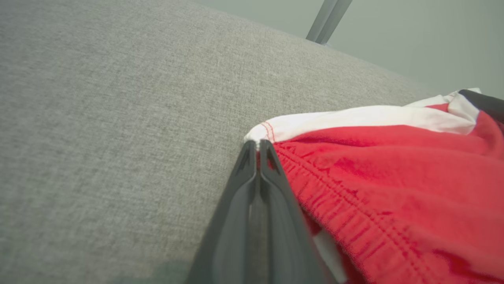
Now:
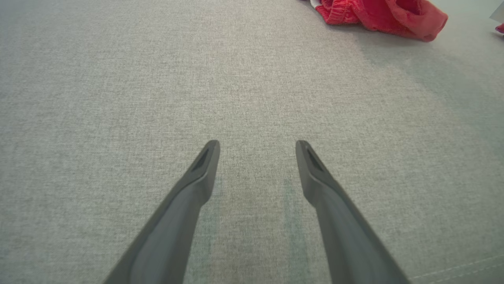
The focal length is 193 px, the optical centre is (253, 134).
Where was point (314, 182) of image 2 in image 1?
on the gripper
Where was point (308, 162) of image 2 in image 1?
on the gripper
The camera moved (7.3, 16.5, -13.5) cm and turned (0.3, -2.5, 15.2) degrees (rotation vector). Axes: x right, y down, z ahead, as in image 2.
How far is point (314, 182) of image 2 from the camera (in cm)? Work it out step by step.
Match in image 1: it moves with the camera, so can't triangulate
Depth ≈ 7.9 cm
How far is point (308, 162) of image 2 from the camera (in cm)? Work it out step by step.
Match in image 1: it moves with the camera, so can't triangulate
Depth ≈ 8.7 cm
